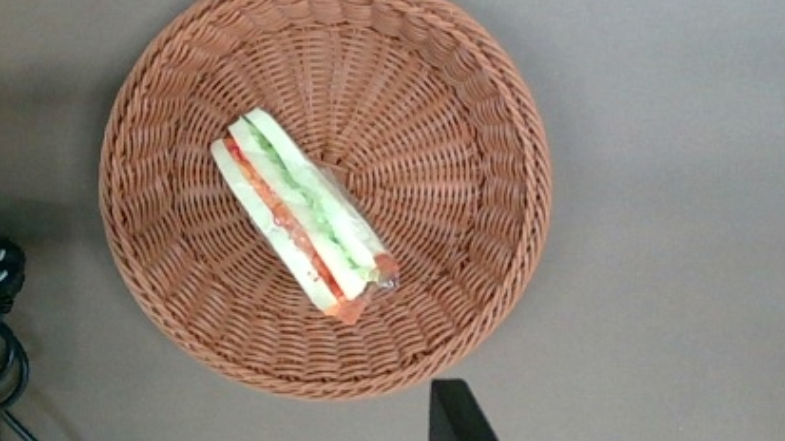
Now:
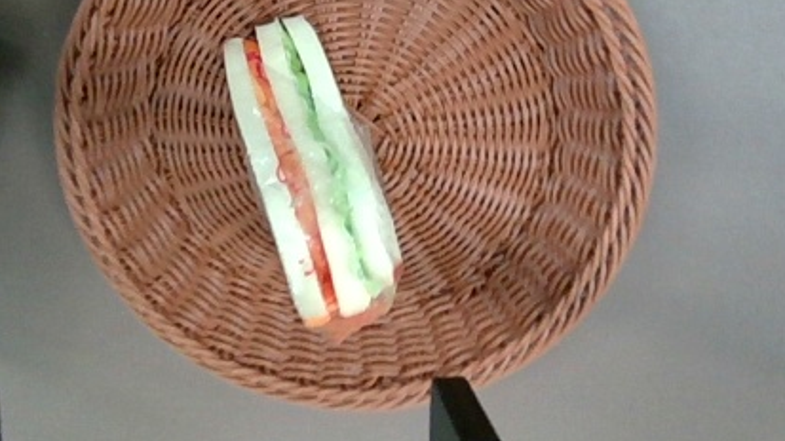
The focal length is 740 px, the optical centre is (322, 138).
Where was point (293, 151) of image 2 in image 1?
[280, 202]
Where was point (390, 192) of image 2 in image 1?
[369, 211]
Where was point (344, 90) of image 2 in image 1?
[307, 149]
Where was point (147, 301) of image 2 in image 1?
[219, 356]
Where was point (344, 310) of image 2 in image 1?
[349, 296]
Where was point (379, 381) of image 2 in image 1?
[414, 357]
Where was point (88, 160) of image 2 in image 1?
[142, 265]
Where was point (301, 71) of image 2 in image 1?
[268, 146]
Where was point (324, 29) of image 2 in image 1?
[276, 111]
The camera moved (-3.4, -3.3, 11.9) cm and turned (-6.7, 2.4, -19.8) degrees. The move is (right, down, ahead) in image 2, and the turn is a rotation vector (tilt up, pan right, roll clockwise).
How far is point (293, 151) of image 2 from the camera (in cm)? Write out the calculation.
Same point in image 1: (280, 202)
Lens distortion: small
Corrected for the turn = (280, 202) rotated by (6.7, -2.4, 19.8) degrees = (245, 94)
Parallax in y = 94 - 151 = -57 px
Pixels from centre = 94 - 138 = -44 px
Depth = (focal length * move down - pixels from centre * move ahead) / parallax = (740 * (-3.3) - (-44) * 11.9) / (-57) = (-2442 - (-523.6)) / (-57) = -1918.4 / (-57) = 33.7 cm
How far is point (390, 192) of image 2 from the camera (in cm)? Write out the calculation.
Same point in image 1: (369, 211)
Lens distortion: small
Corrected for the turn = (369, 211) rotated by (6.7, -2.4, 19.8) degrees = (326, 132)
Parallax in x = 326 - 390 = -64 px
Pixels from centre = 326 - 322 = 4 px
Depth = (focal length * move right - pixels from centre * move ahead) / parallax = (740 * (-3.4) - 4 * 11.9) / (-64) = (-2516 - 47.6) / (-64) = -2563.6 / (-64) = 40.1 cm
